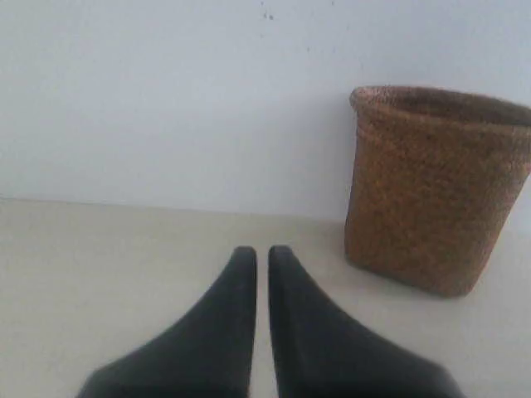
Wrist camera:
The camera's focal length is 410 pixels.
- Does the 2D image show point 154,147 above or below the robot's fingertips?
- Above.
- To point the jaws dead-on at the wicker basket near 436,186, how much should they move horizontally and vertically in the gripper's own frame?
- 0.198 m to the right and 0.102 m down.
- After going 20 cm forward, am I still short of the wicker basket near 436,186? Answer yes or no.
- Yes.
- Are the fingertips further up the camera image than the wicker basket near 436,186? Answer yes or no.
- No.
